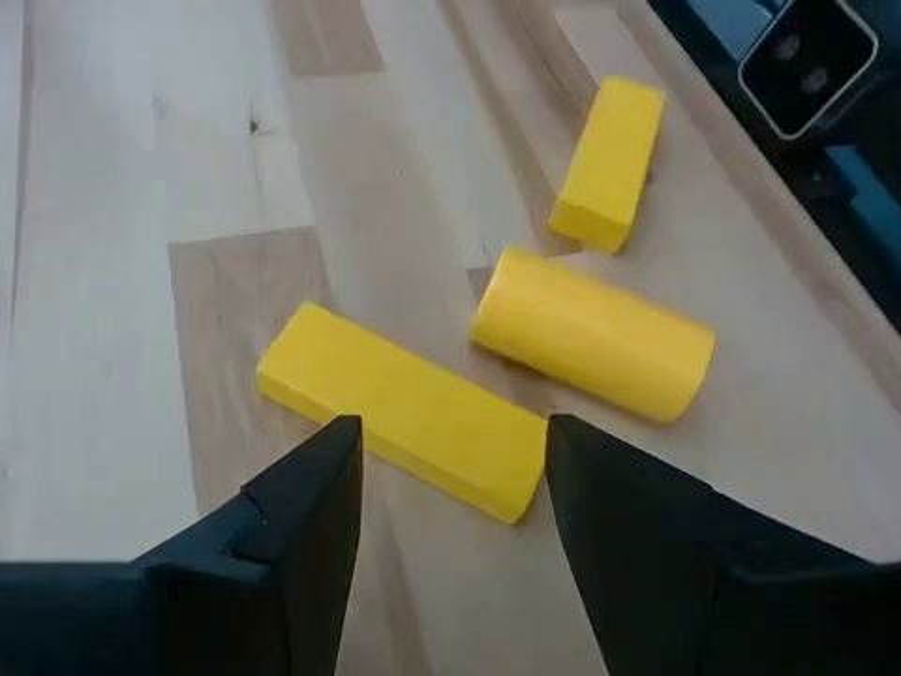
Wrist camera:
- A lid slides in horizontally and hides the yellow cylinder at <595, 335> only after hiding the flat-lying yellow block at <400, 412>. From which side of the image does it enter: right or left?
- Left
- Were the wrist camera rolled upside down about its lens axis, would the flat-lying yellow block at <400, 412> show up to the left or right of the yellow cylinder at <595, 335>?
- Right
